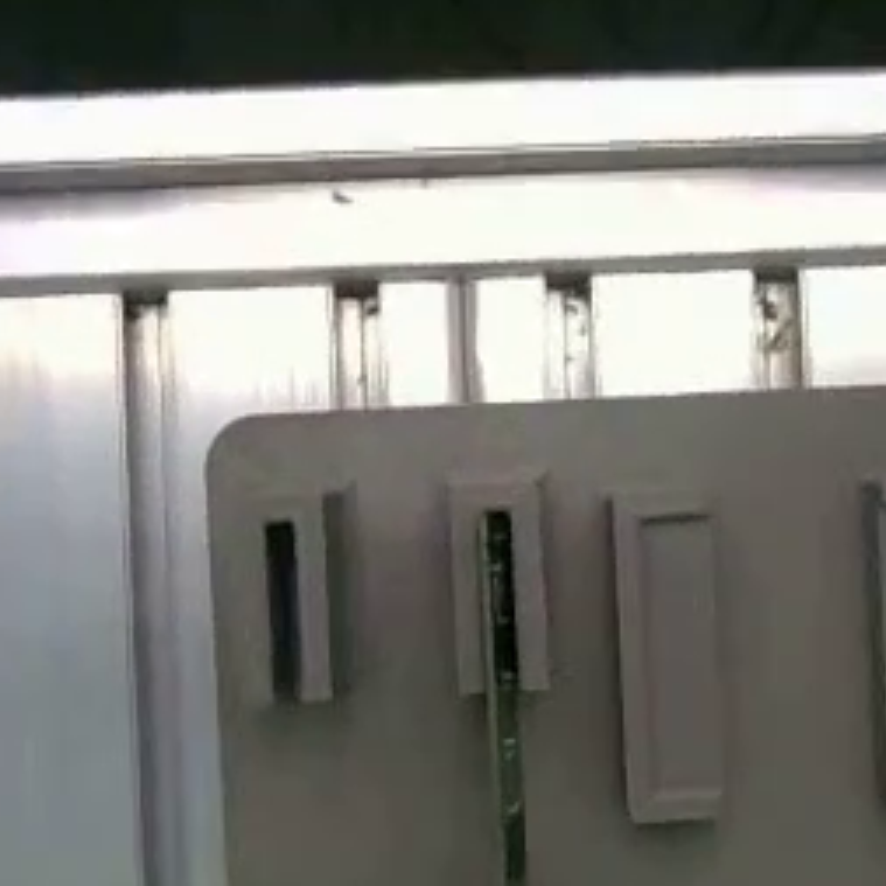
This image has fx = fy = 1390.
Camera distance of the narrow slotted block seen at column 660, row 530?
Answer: 245 millimetres
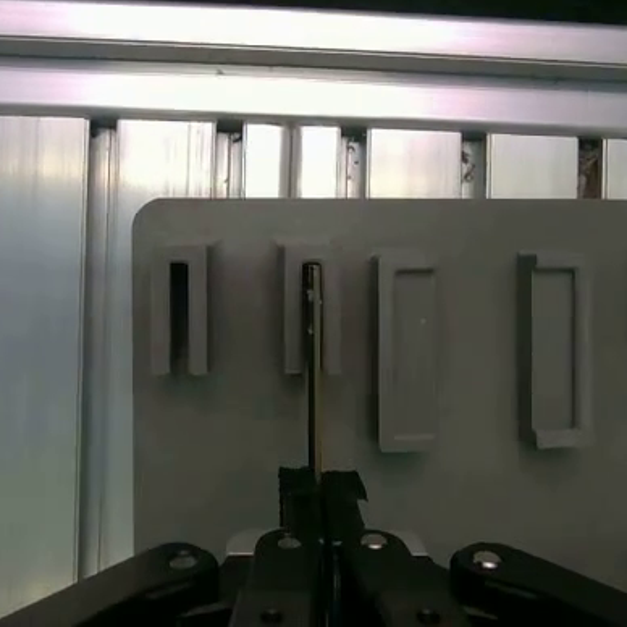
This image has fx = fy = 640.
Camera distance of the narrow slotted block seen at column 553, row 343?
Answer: 192 millimetres
